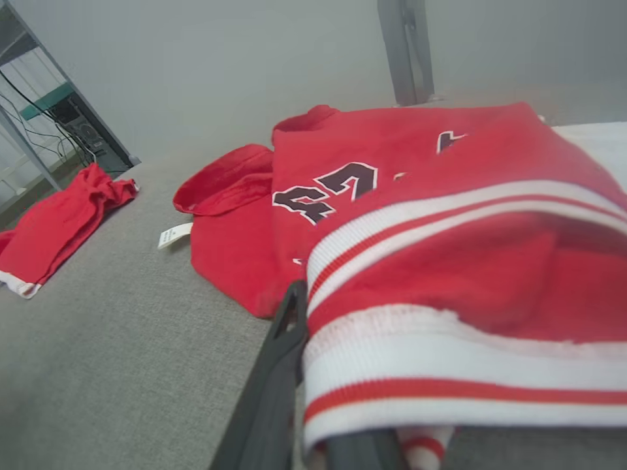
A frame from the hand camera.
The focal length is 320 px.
Tell me the distance from the viewpoint to point x=206, y=291. Give it in centimeters.
21.8 cm
What's the distance from my viewpoint to point x=417, y=45? Give it in centimeters.
54.5 cm
Estimate the distance that separates point x=22, y=339 and point x=130, y=241. Give it in centimeters.
12.5 cm
In the actual world, point x=601, y=47 is how far from point x=206, y=291? Give it in centimeters.
61.8 cm
How far back from the lens is point x=130, y=241? Give it in centimeters.
32.0 cm
What distance is point x=601, y=47 from the camera at? Give it in centimeters.
44.7 cm
Is point x=600, y=57 nearer to the camera than point x=208, y=181, or the other way round?
point x=208, y=181
Would you say point x=22, y=339 sits under 50 cm away from the camera?
yes
